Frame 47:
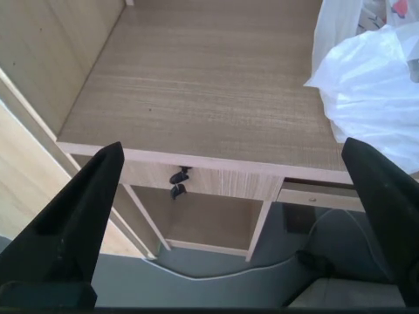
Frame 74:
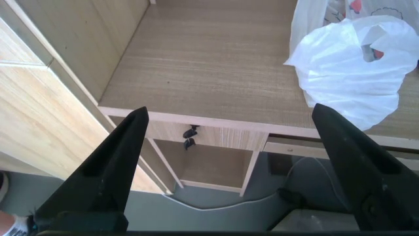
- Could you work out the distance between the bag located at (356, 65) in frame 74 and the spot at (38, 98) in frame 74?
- 49.1 centimeters
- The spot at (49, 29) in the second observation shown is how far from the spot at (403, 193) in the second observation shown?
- 36.5 centimeters
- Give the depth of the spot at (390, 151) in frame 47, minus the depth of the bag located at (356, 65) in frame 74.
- 4.7 centimeters
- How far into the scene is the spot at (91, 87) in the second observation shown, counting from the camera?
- 36.4 centimeters
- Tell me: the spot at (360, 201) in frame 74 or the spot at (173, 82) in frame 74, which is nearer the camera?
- the spot at (360, 201) in frame 74
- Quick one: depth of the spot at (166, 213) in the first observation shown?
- 84.8 centimeters
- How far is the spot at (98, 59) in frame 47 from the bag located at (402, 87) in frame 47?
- 41.5 centimeters
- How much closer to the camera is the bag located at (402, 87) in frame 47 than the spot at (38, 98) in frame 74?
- 7.6 centimeters
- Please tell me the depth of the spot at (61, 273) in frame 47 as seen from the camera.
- 7.7 centimeters
